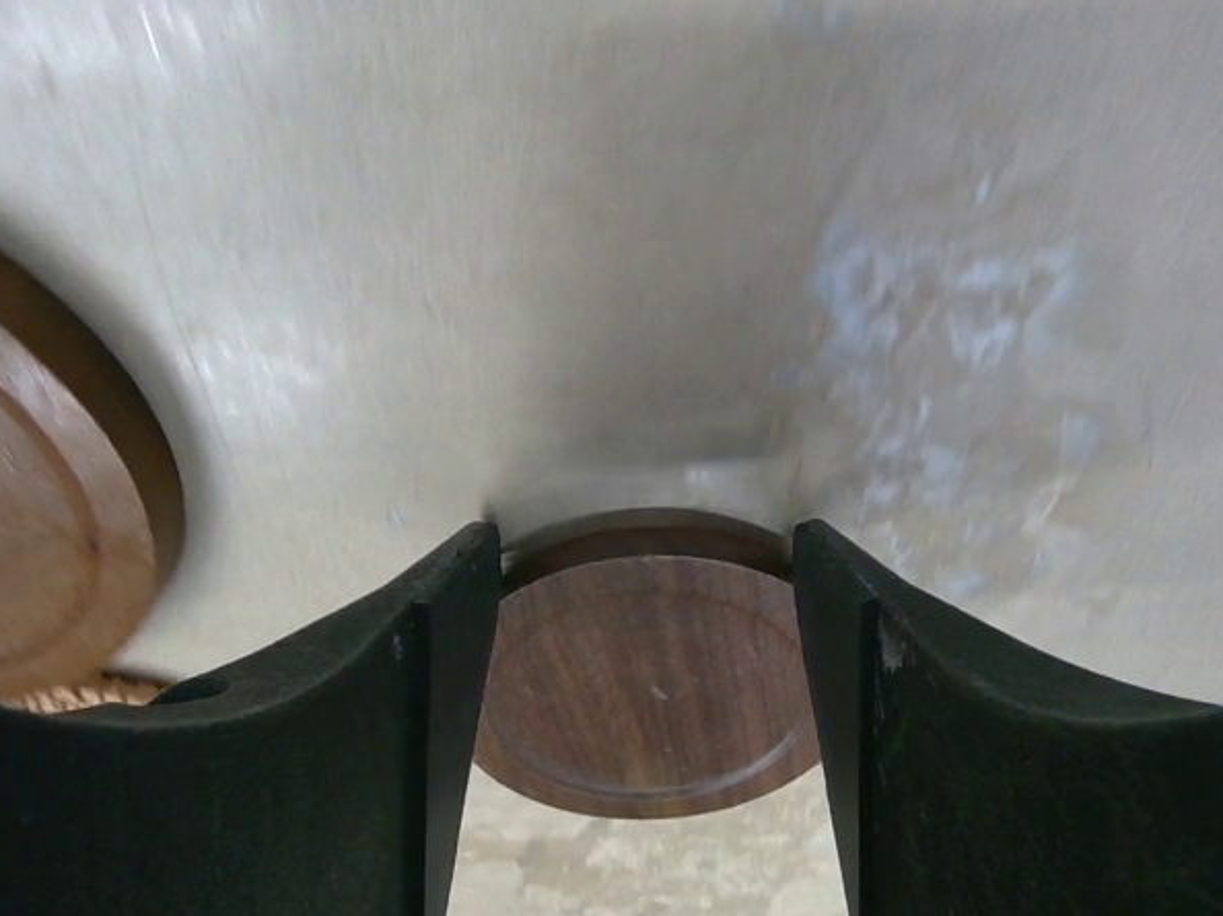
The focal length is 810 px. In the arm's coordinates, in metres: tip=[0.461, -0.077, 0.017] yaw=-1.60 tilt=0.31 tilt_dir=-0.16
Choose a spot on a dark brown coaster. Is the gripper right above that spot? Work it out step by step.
Dark brown coaster: at (649, 684)
Spot straight below the gripper: (645, 535)
Offset right in the image ≈ 0.001 m
Offset up in the image ≈ -0.039 m
Image right, in the arm's axes = (cos(yaw), sin(yaw)) = (cos(-1.60), sin(-1.60)) = (-0.029, -1.000)
Image up, in the arm's axes = (-sin(yaw), cos(yaw)) = (1.000, -0.029)
Move = offset right × image right + offset up × image up = 0.001 × (-0.029, -1.000) + (-0.039) × (1.000, -0.029) = (-0.039, 0.000) m
New position = tip + move = (0.461, -0.077) + (-0.039, 0.000) = (0.422, -0.077) m
Distance to move = √((-0.039)² + 0.000²) = 0.039 m
Lined up (within 0.02 m)? 0.039 ≥ 0.02, so no
